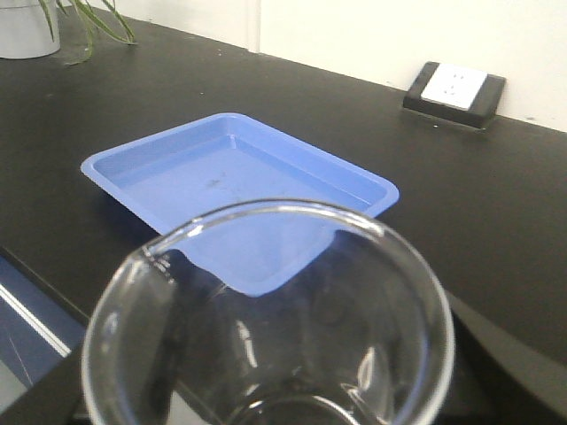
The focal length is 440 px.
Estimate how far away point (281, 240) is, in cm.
11.7
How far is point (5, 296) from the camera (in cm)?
57.4
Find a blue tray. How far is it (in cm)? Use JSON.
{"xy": [221, 159], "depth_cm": 62.6}
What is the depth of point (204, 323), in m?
0.116
